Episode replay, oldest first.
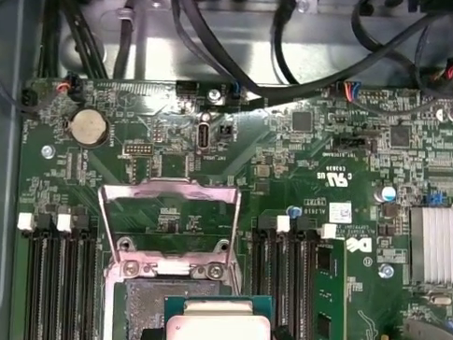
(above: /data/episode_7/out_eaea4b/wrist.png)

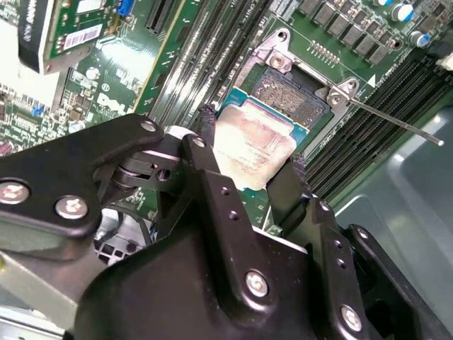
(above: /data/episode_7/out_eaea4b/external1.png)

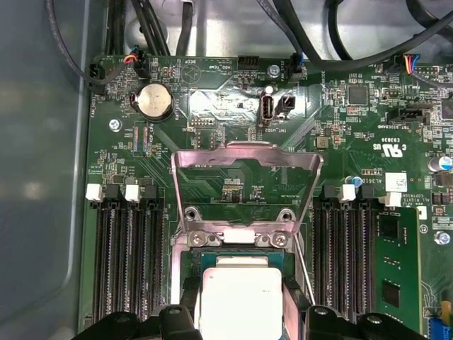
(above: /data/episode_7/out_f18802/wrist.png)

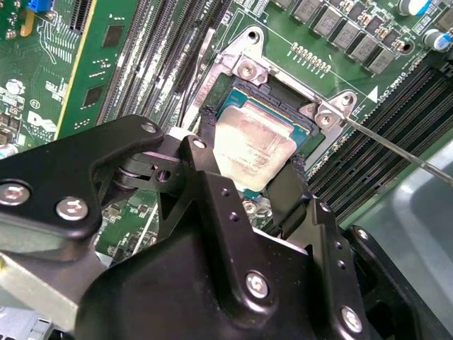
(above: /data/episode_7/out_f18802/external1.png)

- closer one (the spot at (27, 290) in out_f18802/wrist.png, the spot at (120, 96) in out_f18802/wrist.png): the spot at (27, 290) in out_f18802/wrist.png
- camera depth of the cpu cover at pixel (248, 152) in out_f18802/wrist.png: 4.3 inches
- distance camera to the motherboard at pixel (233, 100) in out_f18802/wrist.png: 6.7 inches
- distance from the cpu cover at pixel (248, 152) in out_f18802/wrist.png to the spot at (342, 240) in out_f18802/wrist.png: 3.5 inches
